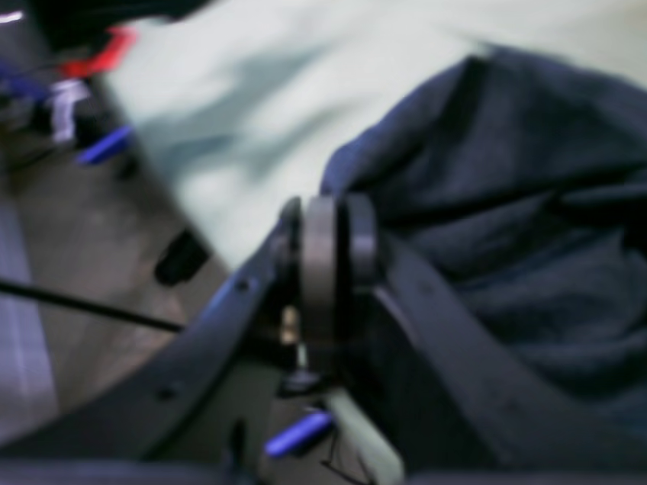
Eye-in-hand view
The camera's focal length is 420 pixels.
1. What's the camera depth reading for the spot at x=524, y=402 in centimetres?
5.4 cm.
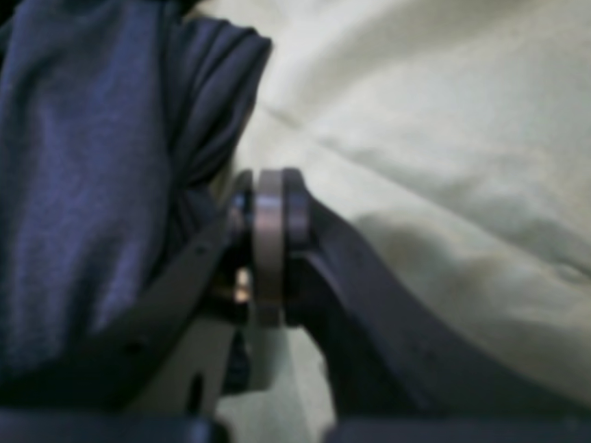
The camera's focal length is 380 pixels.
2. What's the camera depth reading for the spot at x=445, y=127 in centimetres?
14.0 cm.
